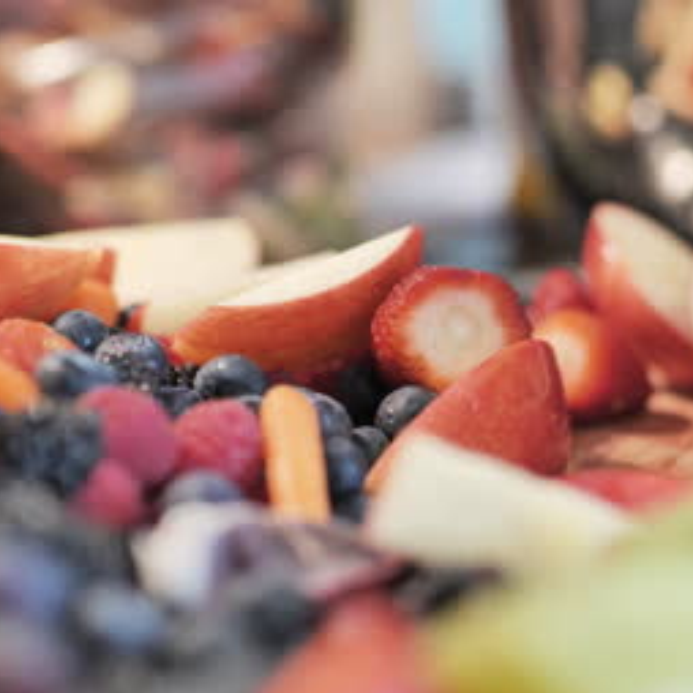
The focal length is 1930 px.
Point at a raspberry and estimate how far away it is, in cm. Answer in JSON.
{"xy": [135, 432], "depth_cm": 34.3}
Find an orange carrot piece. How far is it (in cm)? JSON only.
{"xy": [296, 454], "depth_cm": 36.7}
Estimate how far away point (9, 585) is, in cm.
27.9
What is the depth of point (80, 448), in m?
0.334
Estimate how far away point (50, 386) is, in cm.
35.7
